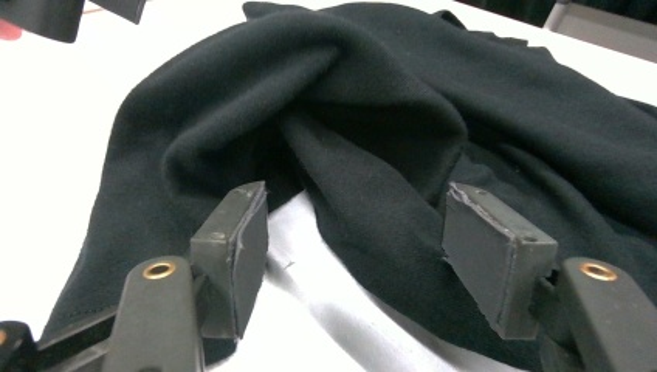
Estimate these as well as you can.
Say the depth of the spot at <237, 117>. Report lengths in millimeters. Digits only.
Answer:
127
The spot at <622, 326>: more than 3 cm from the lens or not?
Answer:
Yes
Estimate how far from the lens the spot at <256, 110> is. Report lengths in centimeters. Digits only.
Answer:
13.0
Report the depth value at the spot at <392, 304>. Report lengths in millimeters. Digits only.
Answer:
132
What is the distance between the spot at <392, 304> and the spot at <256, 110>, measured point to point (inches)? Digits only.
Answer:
3.6
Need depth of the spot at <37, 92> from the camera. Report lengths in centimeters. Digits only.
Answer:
21.8
